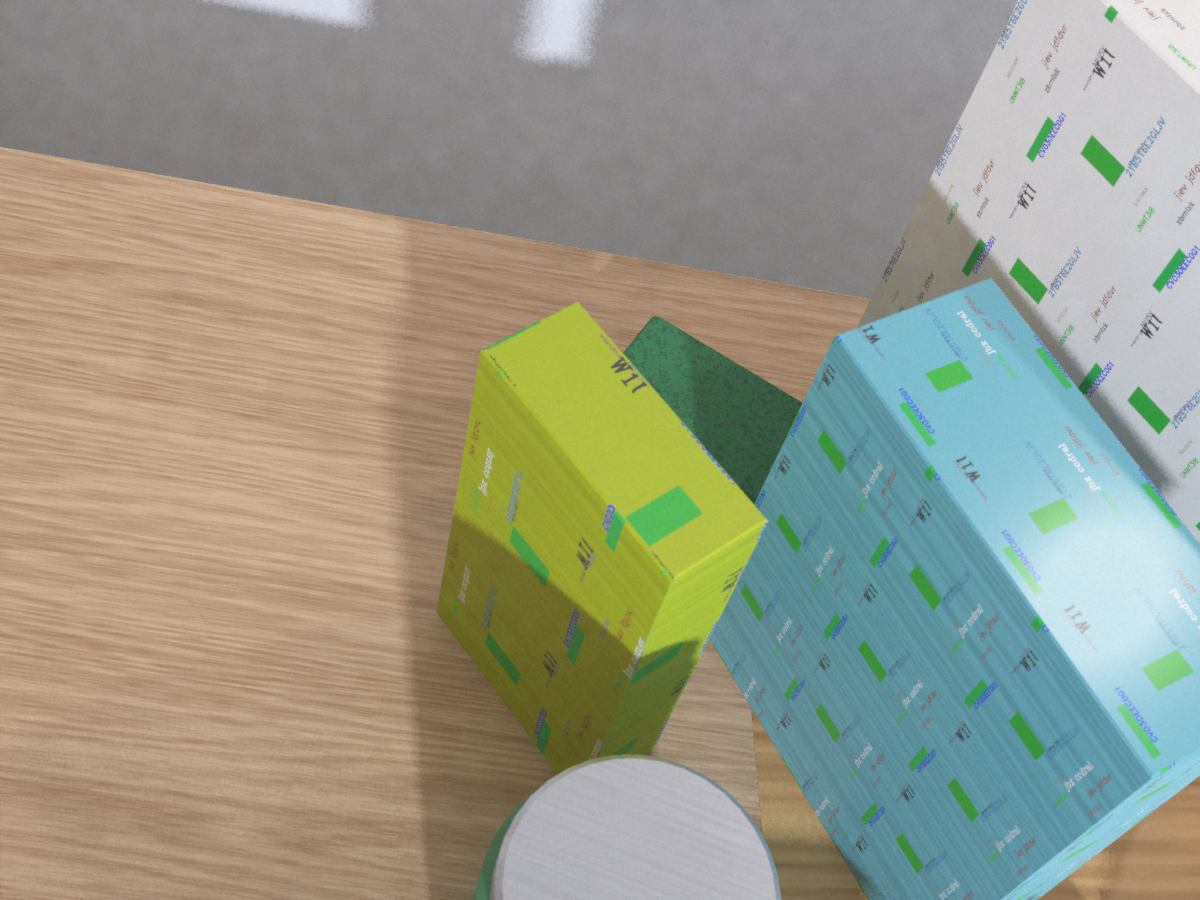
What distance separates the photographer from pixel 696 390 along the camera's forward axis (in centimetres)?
67.8

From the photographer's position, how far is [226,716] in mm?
603

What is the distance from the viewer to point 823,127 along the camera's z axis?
1024 millimetres

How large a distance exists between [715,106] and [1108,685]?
2.123ft

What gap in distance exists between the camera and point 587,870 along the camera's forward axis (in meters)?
0.439

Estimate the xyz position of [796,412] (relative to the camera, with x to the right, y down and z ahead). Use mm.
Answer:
(84, -16, 680)

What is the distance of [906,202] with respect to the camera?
1075mm

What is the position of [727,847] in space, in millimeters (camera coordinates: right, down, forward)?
(36, 112, 449)

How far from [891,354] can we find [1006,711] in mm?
113

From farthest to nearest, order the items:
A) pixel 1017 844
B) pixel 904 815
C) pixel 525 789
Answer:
pixel 525 789 → pixel 904 815 → pixel 1017 844

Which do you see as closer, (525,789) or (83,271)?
(525,789)

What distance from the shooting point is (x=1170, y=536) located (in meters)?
0.470

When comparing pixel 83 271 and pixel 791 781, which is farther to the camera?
pixel 83 271

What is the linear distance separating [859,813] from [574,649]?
132 millimetres

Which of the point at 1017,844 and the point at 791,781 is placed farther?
the point at 791,781

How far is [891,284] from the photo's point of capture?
0.622 metres

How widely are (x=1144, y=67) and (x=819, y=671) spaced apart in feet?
0.768

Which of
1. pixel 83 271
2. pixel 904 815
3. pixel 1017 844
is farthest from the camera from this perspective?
pixel 83 271

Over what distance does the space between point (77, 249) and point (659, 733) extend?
337mm

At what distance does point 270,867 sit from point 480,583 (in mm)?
127

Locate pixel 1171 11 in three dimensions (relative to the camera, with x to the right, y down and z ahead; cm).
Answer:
(17.3, -13.3, 48.2)

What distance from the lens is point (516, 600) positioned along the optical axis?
0.562 m

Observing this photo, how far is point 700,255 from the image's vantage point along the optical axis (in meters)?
1.139
